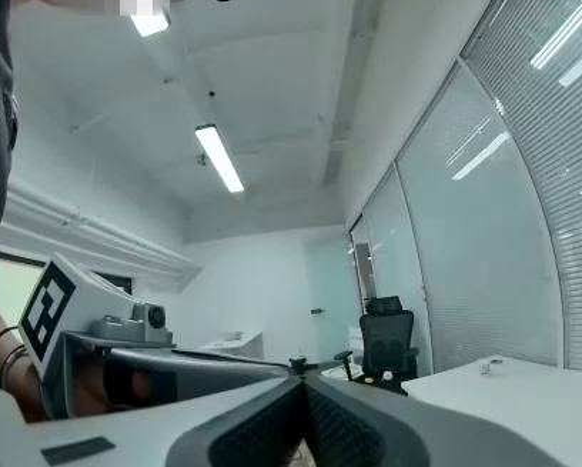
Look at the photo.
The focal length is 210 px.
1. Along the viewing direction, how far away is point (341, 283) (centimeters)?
358.9 centimeters
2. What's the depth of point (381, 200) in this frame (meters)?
2.325 meters
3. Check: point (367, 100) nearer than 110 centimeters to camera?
no
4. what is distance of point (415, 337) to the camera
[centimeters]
160.2 centimeters
